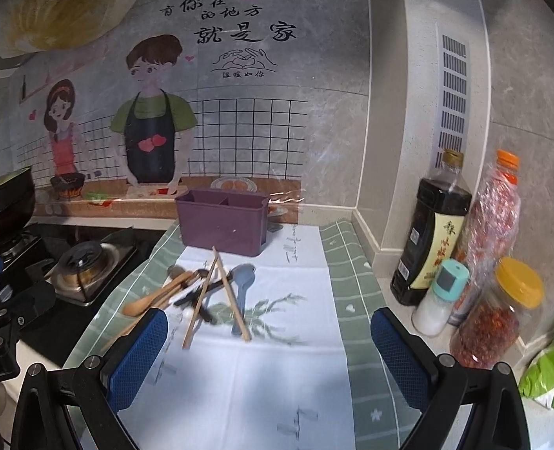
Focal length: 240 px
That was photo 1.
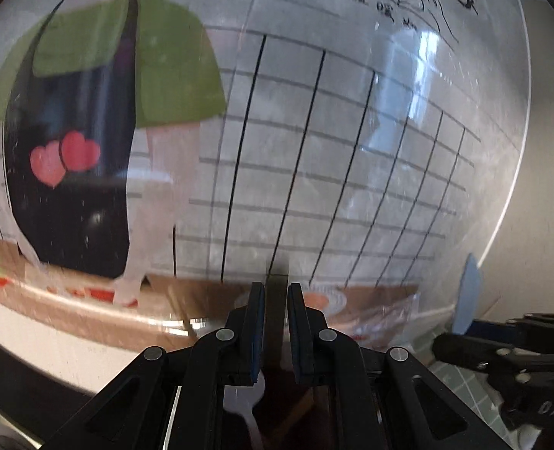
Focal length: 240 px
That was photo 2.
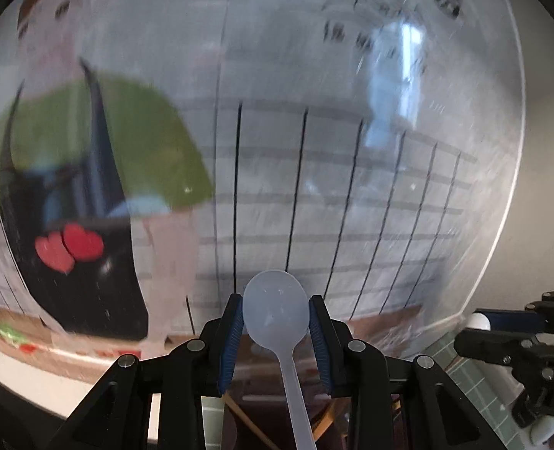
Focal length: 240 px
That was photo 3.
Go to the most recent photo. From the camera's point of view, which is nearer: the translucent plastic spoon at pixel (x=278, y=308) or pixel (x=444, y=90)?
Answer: the translucent plastic spoon at pixel (x=278, y=308)
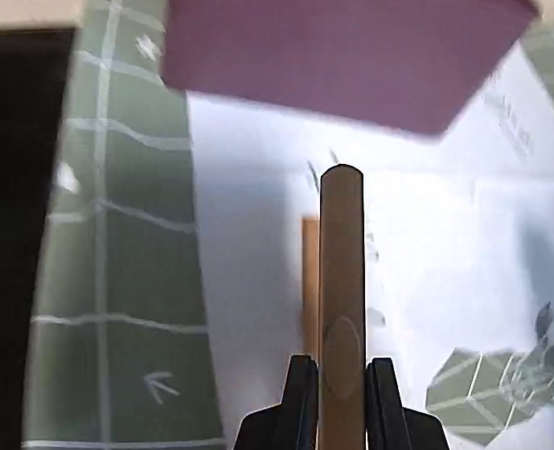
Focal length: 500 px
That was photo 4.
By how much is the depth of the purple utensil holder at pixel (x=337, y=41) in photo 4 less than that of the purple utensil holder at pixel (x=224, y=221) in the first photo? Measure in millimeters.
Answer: 223 mm
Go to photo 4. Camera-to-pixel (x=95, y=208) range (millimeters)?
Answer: 197 mm
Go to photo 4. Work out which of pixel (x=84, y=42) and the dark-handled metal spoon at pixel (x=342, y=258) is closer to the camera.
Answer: the dark-handled metal spoon at pixel (x=342, y=258)
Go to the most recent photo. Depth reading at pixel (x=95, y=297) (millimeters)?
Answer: 178 mm
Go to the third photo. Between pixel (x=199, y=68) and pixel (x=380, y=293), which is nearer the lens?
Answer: pixel (x=199, y=68)
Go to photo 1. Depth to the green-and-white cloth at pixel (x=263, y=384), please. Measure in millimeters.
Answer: 237 mm
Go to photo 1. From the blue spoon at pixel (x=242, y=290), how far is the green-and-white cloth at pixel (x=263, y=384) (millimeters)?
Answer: 177 mm
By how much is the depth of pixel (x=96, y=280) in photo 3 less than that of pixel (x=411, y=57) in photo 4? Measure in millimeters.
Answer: 89 mm
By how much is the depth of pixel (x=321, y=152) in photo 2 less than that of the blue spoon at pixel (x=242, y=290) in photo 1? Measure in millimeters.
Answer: 232 mm
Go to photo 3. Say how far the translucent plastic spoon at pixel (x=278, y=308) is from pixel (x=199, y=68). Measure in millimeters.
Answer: 145 mm
